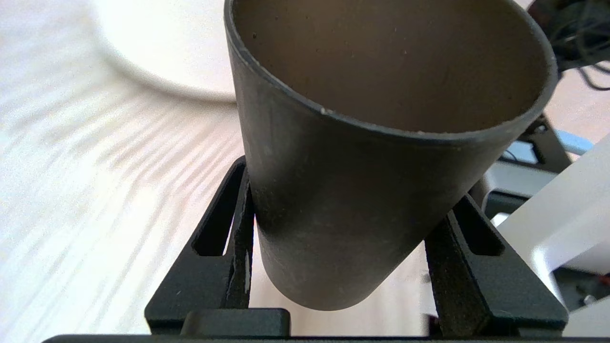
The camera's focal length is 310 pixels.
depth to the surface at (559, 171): 42.1 cm.
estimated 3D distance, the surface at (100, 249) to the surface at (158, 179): 6.3 cm.
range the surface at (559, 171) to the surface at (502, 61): 42.0 cm.
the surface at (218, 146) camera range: 27.2 cm.
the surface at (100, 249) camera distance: 19.4 cm.
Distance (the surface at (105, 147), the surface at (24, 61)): 13.5 cm.
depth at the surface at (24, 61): 28.4 cm.
